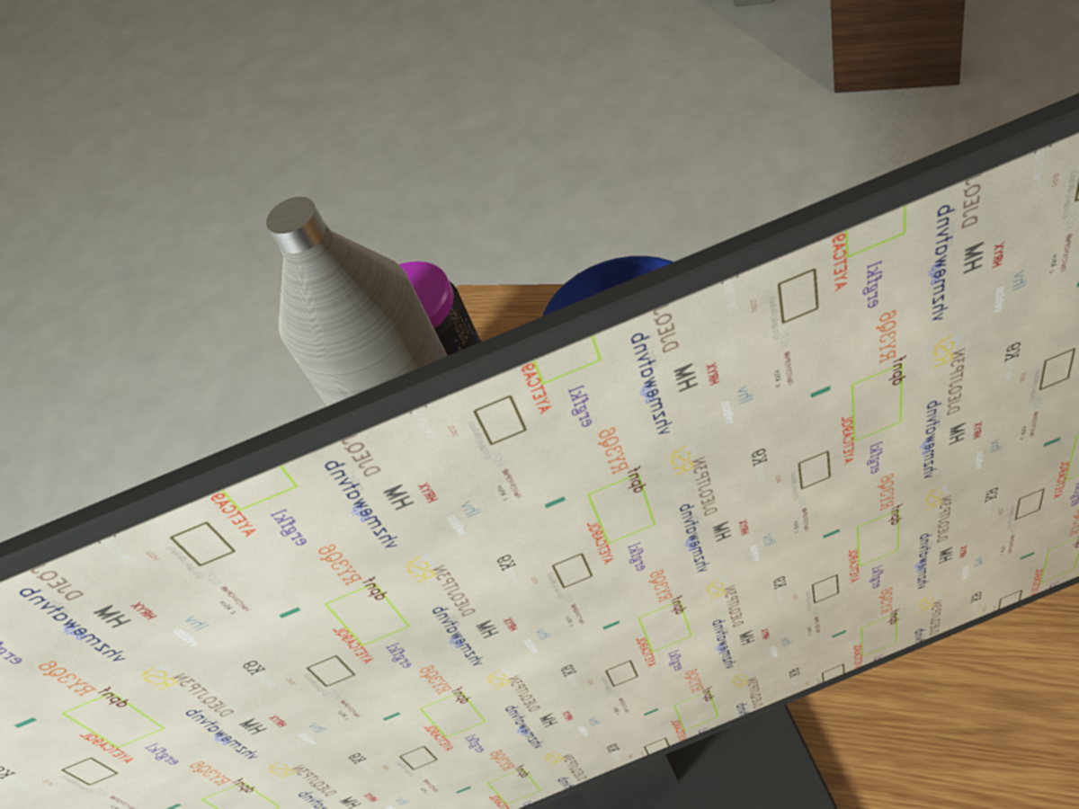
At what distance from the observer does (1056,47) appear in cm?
185.7

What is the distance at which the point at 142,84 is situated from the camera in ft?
8.378

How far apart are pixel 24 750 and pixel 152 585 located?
108mm

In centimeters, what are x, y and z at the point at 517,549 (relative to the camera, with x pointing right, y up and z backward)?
(-0.8, -5.5, -40.8)

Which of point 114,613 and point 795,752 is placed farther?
point 795,752

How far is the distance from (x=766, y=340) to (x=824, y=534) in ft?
0.475

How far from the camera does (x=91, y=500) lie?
1792mm

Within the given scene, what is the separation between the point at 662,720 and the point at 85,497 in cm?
148.3

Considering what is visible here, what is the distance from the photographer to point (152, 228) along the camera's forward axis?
2.202 meters

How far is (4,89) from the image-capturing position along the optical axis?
2.710 meters

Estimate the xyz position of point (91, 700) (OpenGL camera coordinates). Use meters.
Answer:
(-0.165, -0.109, -0.396)

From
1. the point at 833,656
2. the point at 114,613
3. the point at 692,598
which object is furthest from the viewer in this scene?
the point at 833,656

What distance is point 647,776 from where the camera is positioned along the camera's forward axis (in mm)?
647

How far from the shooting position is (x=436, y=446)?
35.0cm

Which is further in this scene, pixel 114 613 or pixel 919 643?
pixel 919 643

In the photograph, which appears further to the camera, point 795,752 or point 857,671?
point 795,752

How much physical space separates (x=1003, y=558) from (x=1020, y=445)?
0.105m

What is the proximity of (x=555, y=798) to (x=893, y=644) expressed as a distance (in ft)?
0.676

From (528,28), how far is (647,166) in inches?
22.04

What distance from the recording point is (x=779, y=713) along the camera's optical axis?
0.680 m

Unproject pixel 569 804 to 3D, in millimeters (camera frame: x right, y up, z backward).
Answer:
(19, -253, -679)

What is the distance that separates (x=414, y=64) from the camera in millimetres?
2318

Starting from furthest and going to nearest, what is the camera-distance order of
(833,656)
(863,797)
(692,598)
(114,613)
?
1. (863,797)
2. (833,656)
3. (692,598)
4. (114,613)
